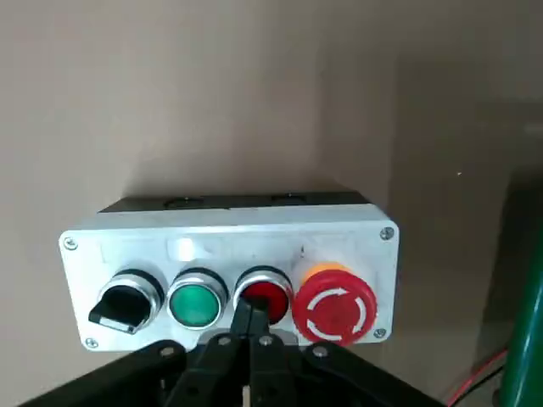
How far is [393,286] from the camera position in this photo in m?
0.169

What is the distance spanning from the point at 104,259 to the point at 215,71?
0.126m

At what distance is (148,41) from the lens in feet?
0.651

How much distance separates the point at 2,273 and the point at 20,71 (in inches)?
5.67

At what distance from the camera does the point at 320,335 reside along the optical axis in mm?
151

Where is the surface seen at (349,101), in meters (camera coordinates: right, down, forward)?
(0.048, -0.068, 0.208)

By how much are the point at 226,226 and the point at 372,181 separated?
0.365 ft

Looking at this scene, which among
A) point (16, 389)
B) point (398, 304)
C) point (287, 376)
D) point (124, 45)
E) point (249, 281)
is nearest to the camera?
point (287, 376)

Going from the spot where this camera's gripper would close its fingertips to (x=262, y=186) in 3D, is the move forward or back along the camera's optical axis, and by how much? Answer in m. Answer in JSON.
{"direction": "forward", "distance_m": 0.066}

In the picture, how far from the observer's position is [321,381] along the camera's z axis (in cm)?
9.9

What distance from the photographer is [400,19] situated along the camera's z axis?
195mm

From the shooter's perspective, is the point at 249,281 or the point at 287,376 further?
the point at 249,281

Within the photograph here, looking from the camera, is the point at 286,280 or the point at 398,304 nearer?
the point at 286,280

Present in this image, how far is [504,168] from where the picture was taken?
0.715 ft

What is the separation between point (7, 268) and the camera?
0.238 metres

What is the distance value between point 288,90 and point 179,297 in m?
0.137

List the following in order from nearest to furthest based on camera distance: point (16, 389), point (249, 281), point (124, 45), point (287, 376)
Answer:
point (287, 376) < point (249, 281) < point (124, 45) < point (16, 389)

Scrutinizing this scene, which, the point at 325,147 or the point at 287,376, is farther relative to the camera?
the point at 325,147

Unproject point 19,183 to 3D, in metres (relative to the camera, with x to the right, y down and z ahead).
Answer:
(-0.172, -0.017, 0.221)

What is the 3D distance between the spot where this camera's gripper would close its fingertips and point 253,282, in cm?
1.5

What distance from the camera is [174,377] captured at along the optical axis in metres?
0.097

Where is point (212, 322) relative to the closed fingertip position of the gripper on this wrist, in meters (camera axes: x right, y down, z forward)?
(-0.021, 0.005, 0.004)

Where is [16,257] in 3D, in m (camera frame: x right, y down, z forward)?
(-0.185, 0.036, 0.236)

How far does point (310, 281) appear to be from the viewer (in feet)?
0.494

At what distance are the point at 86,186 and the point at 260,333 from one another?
172 millimetres

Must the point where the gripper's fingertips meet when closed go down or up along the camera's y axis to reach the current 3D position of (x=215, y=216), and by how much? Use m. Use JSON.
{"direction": "up", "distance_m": 0.046}

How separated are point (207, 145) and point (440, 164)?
6.10 inches
